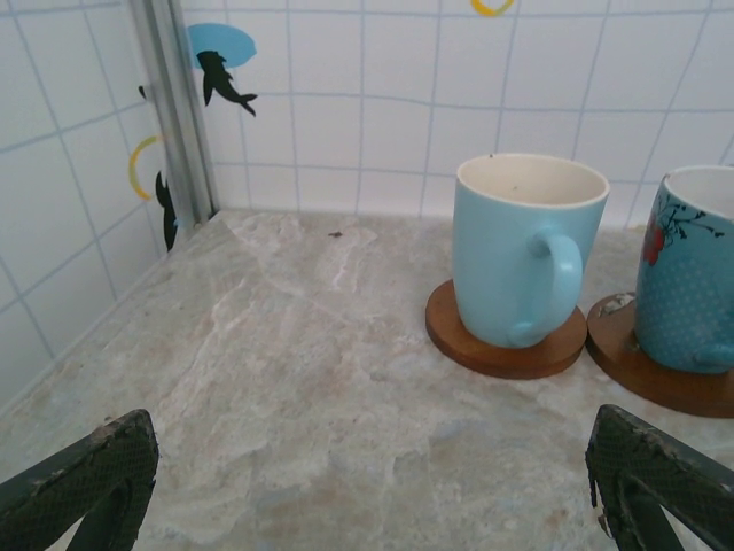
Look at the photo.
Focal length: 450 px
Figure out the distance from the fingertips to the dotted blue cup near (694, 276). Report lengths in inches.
About 8.5 inches.

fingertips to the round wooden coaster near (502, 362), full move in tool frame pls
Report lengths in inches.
Right by 3.3 inches, down by 4.0 inches and forward by 6.1 inches.

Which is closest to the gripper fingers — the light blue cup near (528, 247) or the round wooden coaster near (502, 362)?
The light blue cup.

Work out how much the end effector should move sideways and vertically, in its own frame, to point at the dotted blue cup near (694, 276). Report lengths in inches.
Right by 6.6 inches and down by 1.2 inches.

